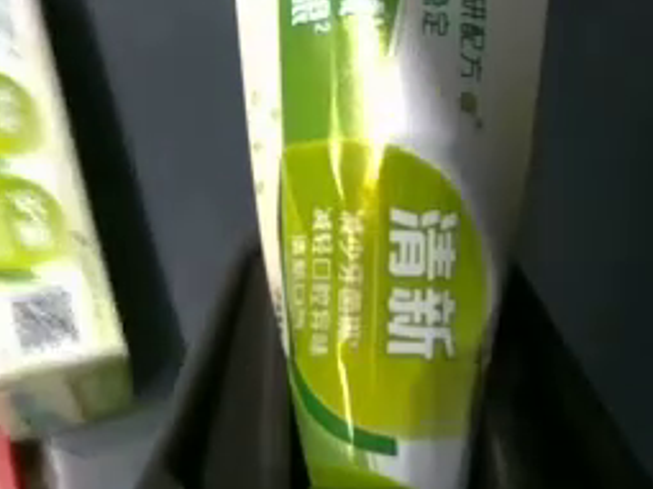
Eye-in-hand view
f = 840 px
The image puts the point at (395, 431) at a depth of 3.4 inches.
The point at (352, 218) is at a depth of 3.4 inches.
A string stretched from the point at (395, 431) to the point at (26, 352) would measure 5.2 inches.
The distance of the point at (183, 267) from the point at (580, 14) is about 7.2 inches.
Of the point at (26, 352) and the point at (175, 83), the one nearer the lens is the point at (26, 352).
Taking depth into account, the point at (352, 218) and the point at (175, 83) are 8.5 inches apart.
